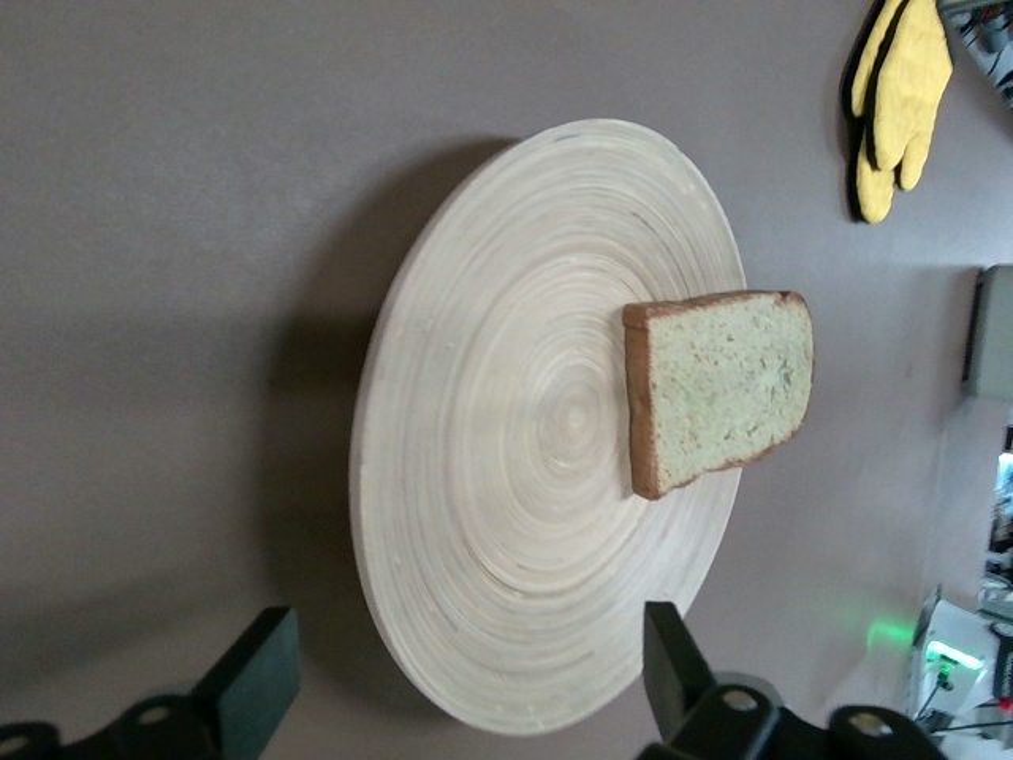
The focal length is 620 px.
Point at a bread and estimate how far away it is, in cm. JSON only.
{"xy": [719, 388], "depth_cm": 37.0}
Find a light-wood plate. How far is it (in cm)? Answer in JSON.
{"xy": [507, 459], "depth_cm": 30.0}
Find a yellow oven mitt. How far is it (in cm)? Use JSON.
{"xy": [895, 95], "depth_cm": 57.0}
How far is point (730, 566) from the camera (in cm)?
52.0
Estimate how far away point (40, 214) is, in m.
0.17
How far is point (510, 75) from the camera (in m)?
0.29
